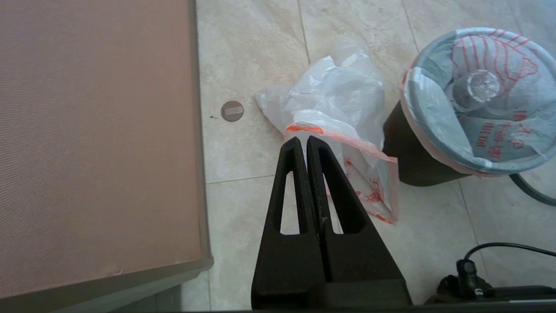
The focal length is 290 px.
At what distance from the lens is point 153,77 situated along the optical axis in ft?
1.604

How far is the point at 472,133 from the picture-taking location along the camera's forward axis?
50.3 cm

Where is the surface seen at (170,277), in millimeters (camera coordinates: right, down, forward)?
(-170, 190, 455)

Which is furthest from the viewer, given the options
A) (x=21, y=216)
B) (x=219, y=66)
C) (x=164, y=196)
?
(x=219, y=66)

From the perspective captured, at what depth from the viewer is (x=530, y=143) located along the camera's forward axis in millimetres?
447

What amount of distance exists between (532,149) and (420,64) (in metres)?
0.213

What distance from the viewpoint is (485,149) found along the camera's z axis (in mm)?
478

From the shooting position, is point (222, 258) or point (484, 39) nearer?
point (484, 39)

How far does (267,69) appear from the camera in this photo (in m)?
0.780

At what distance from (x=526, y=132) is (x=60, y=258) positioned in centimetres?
64.5

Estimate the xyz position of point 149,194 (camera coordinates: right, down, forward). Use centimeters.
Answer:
(-19.0, 5.6, 42.5)

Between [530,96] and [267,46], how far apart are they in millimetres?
594

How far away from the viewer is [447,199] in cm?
67.6

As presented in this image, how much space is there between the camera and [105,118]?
35.4cm

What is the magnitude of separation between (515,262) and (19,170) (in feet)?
2.857

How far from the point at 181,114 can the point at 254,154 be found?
19.4cm

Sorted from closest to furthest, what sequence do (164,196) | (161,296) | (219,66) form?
1. (164,196)
2. (161,296)
3. (219,66)

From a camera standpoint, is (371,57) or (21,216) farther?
(371,57)

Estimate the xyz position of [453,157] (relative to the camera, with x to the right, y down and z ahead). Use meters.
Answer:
(0.261, 0.002, 0.429)

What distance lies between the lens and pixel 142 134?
426mm

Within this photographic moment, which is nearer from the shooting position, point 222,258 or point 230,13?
point 222,258

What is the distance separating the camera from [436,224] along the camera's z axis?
0.659m

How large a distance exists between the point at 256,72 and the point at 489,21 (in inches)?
26.83
